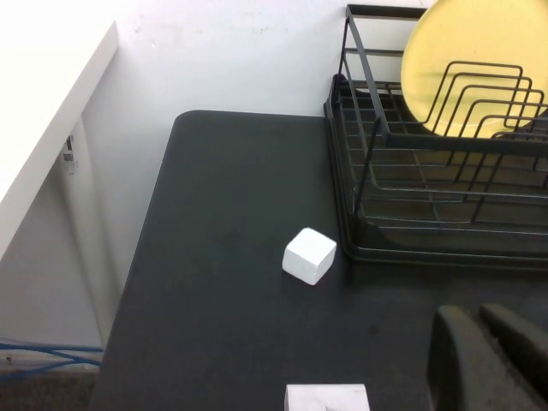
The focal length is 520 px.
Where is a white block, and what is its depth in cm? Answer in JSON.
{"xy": [309, 256], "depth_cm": 44.1}
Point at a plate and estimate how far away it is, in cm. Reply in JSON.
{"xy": [501, 33], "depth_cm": 57.0}
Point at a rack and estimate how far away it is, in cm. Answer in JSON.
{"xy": [426, 197], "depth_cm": 55.3}
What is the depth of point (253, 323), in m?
0.420
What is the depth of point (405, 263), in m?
0.480
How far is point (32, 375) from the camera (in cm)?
111.2
